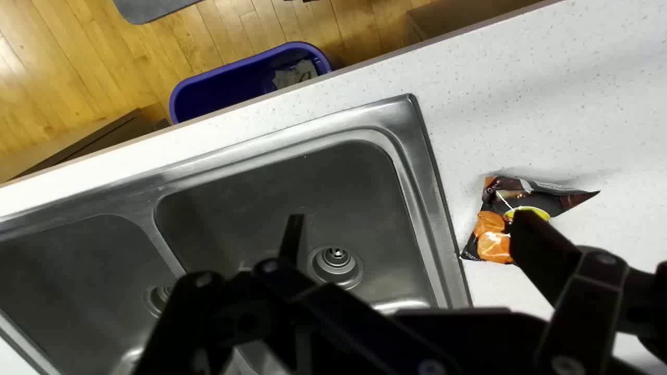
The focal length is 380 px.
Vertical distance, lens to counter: 43 centimetres
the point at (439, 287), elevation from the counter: 0 centimetres
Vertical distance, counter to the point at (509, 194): 6 centimetres
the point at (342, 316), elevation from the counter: 37 centimetres
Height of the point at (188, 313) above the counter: 37 centimetres
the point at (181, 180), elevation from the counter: 0 centimetres
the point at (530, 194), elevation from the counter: 6 centimetres
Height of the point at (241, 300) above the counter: 36 centimetres
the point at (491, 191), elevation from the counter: 5 centimetres
